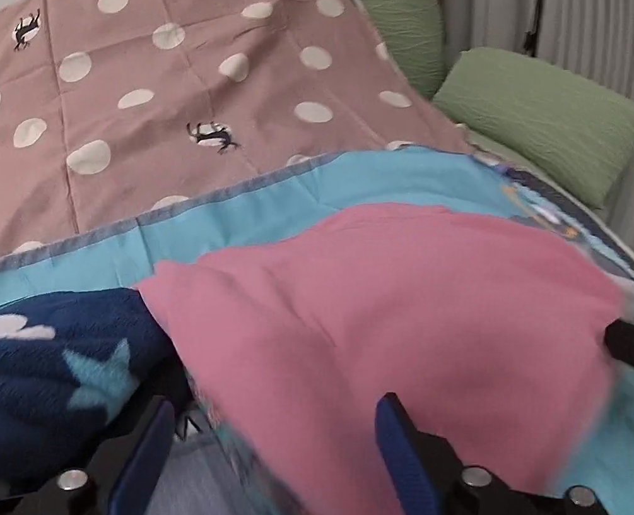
Query: Quick sanity check: the brown polka-dot cover @ (106, 82) more than 1 m out from the camera? (Use 'absent' if it's out of view.)
Result: No.
Query: Relative to the point at (54, 465), how far back does the point at (123, 337) sit (meters)? Reply in plain English.
Result: 0.068 m farther.
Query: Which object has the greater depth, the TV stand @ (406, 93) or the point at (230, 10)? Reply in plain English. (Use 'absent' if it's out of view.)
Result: absent
Query: Distance of the point at (32, 27) relative to the point at (175, 290) (meters)? Reply in plain English.
Result: About 0.828 m apart.
Query: Depth ordering question: the point at (391, 503) in front of the pink fleece garment @ (383, 329) relative to the camera? (Use 'absent' if it's out of view.)
Result: Yes.
